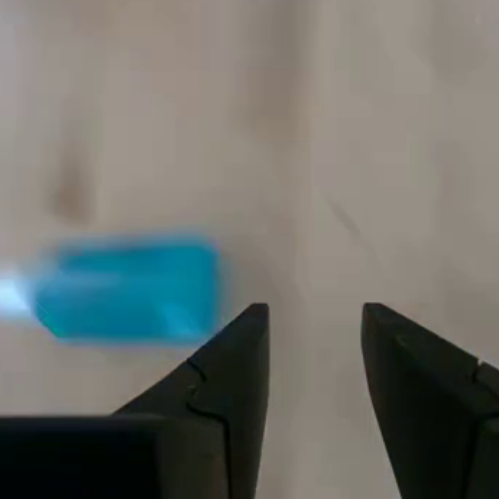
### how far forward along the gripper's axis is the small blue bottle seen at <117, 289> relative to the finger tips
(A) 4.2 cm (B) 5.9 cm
B

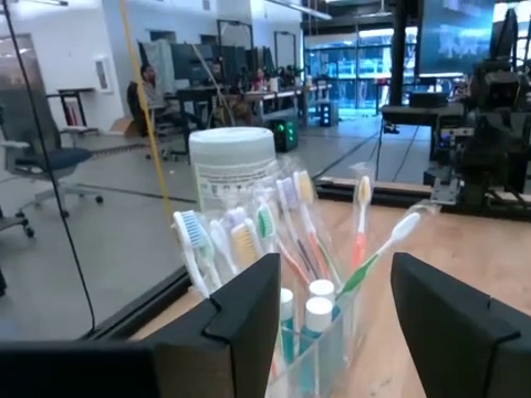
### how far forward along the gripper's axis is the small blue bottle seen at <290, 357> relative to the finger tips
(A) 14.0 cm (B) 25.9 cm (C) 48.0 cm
A

